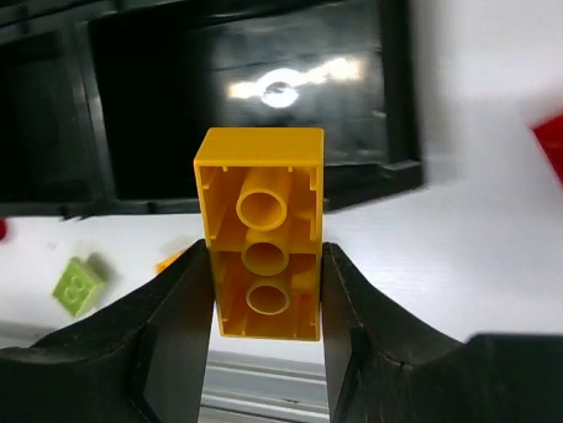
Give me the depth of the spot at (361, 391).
3 inches.
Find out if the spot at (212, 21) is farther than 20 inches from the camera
No.
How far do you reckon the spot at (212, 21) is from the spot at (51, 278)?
11 inches.
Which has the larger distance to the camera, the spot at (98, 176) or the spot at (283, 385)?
The spot at (283, 385).
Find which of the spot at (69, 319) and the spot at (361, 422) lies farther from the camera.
The spot at (69, 319).
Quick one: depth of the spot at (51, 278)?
18 inches.
